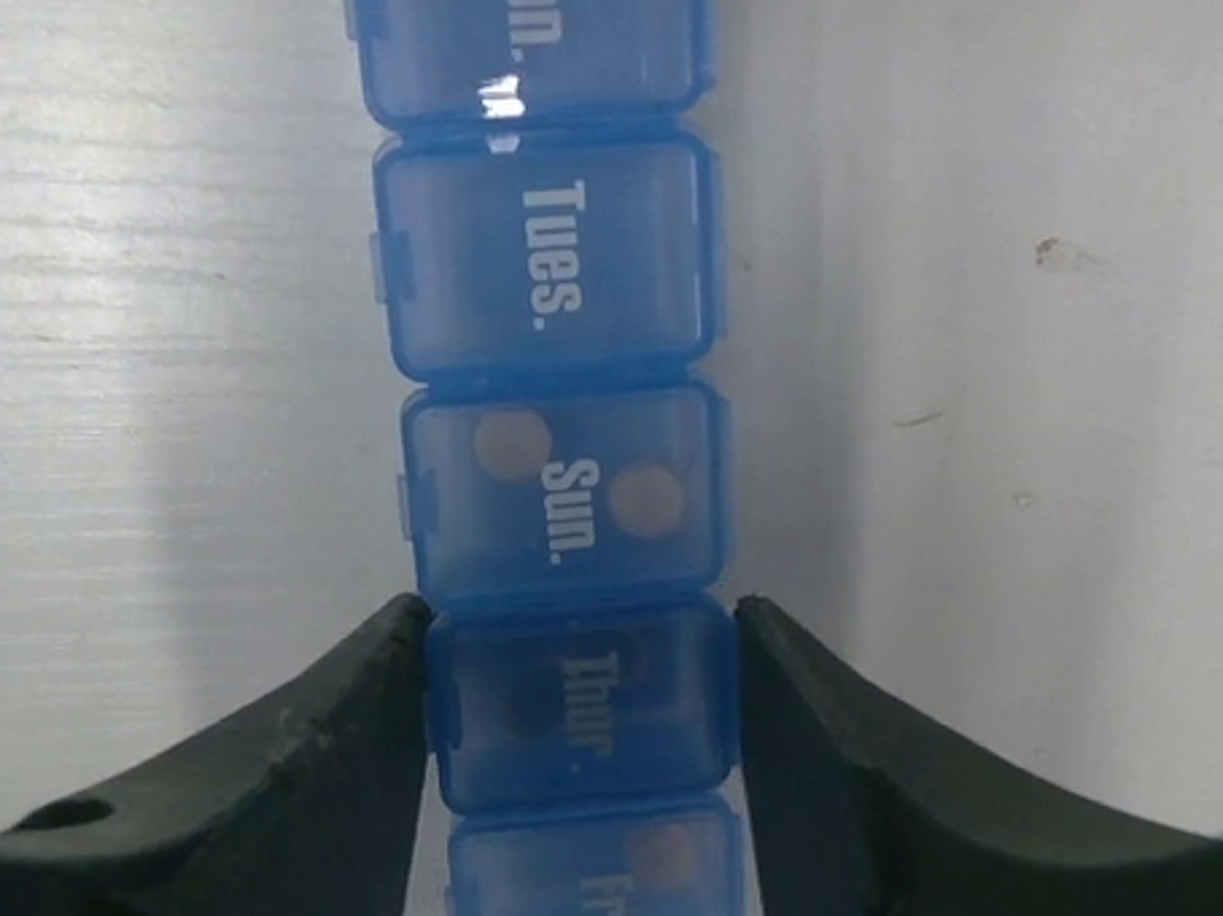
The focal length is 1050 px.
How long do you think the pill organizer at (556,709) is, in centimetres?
3.8
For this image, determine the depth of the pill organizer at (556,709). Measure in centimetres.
13.3
